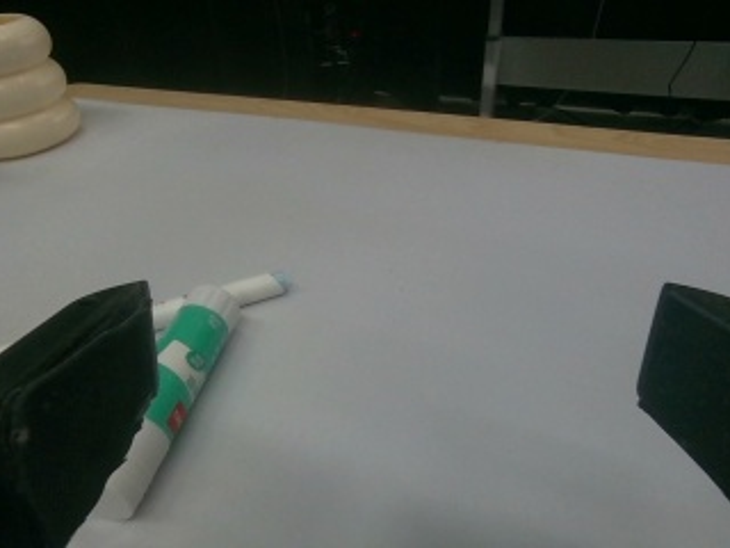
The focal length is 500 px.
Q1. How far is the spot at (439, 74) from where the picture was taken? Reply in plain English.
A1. Looking through the camera, the spot at (439, 74) is about 169 cm away.

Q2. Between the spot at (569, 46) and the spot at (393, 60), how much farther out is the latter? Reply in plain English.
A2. How much farther the spot at (393, 60) is than the spot at (569, 46) from the camera: 43 cm.

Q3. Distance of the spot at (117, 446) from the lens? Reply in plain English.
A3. The depth of the spot at (117, 446) is 7 cm.

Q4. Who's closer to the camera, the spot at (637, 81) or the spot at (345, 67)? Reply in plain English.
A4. When the spot at (637, 81) and the spot at (345, 67) are compared by distance to the camera, the closer is the spot at (637, 81).

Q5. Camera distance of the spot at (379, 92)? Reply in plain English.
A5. From where the picture was taken, the spot at (379, 92) is about 211 cm away.

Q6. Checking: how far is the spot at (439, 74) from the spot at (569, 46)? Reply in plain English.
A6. Straight-line distance, the spot at (439, 74) to the spot at (569, 46): 41 cm.

